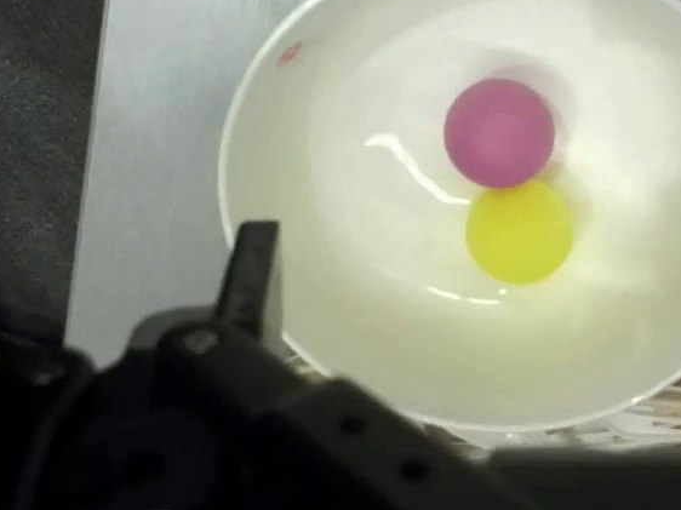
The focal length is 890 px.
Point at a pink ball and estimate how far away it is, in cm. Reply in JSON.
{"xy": [499, 130], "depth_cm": 32.0}
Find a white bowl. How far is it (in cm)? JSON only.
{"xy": [493, 356], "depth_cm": 34.0}
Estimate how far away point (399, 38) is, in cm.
32.0
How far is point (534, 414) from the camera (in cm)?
32.1
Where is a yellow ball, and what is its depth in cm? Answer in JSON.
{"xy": [520, 217], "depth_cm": 32.9}
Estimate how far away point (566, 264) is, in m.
0.34
